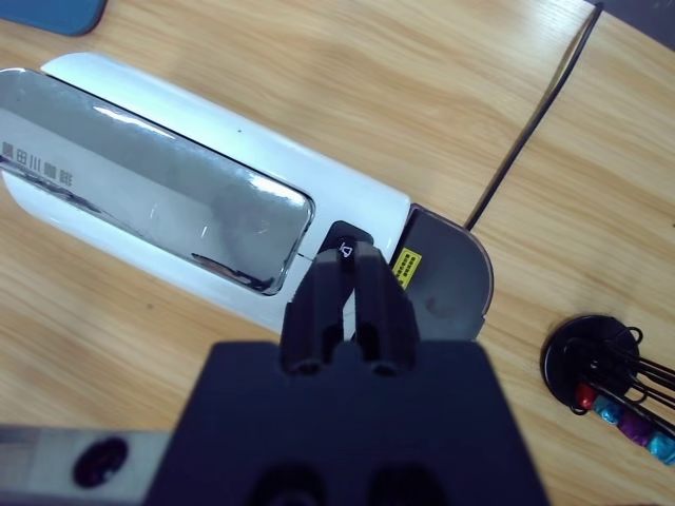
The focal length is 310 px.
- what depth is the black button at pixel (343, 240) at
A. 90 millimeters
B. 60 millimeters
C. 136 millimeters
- C
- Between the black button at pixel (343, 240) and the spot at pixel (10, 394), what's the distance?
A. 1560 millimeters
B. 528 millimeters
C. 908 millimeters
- B
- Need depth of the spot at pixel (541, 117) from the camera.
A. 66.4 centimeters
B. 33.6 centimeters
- B
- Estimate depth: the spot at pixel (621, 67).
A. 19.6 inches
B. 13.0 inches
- B
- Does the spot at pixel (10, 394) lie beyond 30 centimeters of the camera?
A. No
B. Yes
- B
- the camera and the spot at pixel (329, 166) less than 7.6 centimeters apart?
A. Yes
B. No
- B
